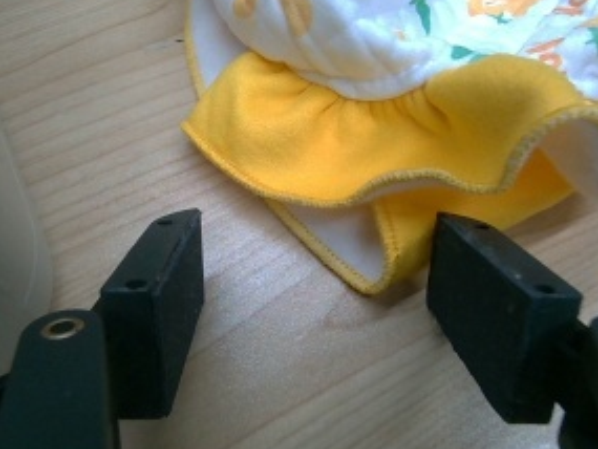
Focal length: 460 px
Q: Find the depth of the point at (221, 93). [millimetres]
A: 120
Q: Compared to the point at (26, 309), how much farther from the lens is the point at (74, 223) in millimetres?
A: 21
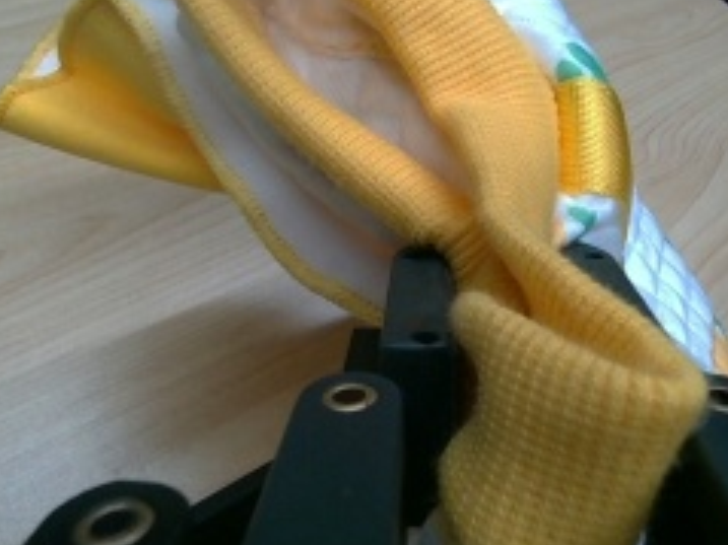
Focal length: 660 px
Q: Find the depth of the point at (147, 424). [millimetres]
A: 212
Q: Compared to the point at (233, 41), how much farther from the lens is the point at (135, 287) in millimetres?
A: 129
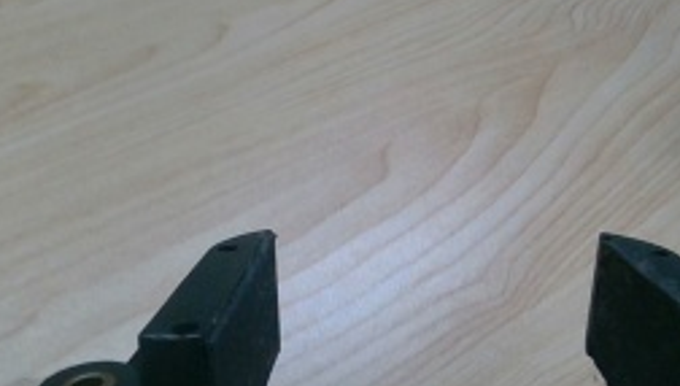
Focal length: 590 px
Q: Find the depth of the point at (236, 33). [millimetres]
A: 267
